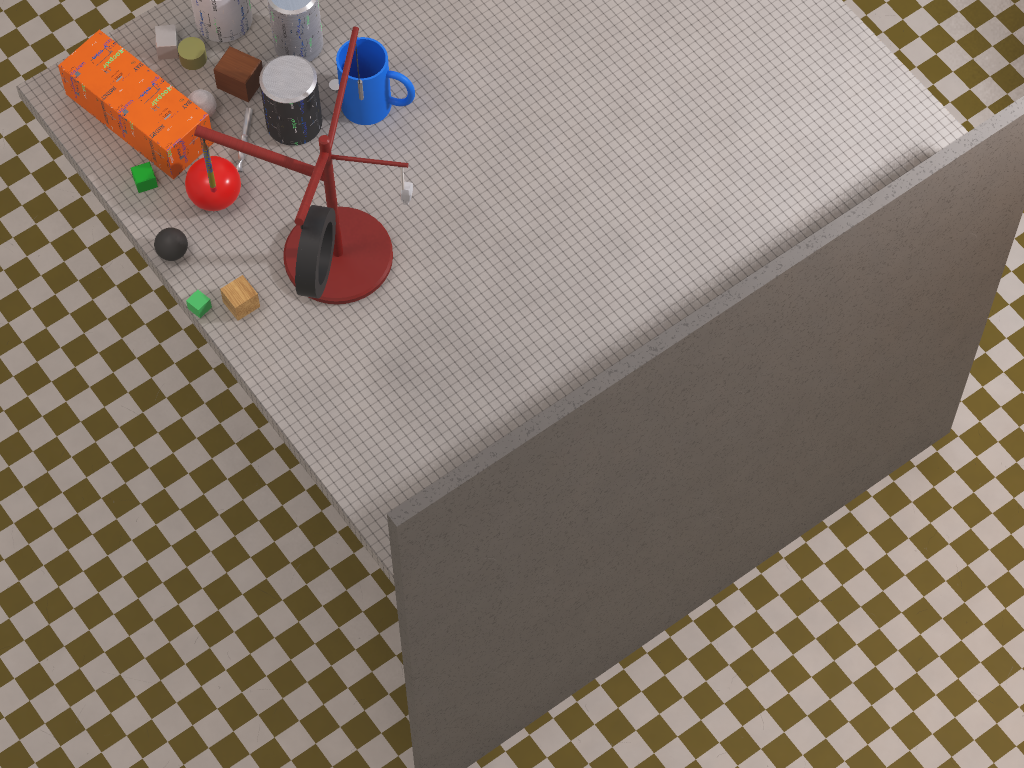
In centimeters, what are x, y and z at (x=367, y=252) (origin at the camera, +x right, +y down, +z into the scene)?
(-18.5, -16.8, 334.5)

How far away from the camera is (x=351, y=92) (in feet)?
11.112

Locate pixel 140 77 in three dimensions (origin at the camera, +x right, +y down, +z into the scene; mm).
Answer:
(-483, -399, 3403)

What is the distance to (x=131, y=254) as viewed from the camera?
419.9cm

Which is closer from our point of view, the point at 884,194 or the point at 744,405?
the point at 884,194

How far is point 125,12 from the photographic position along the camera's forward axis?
14.483 feet

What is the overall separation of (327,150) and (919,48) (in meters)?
1.574

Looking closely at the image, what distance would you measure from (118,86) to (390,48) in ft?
1.215

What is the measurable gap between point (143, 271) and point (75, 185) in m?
0.202

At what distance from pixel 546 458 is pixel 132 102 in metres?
0.770

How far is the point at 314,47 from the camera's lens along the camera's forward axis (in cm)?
347.1

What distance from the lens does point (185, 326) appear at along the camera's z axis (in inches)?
162.95

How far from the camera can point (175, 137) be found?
11.025 ft

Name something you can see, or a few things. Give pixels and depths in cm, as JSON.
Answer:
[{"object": "cube", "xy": [199, 303], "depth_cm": 330.3}]

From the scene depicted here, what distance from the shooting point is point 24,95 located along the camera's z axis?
3.474 m

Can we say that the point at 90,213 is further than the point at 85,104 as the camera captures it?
Yes

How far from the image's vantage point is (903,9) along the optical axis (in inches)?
173.75

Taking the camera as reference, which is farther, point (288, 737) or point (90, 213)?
point (90, 213)
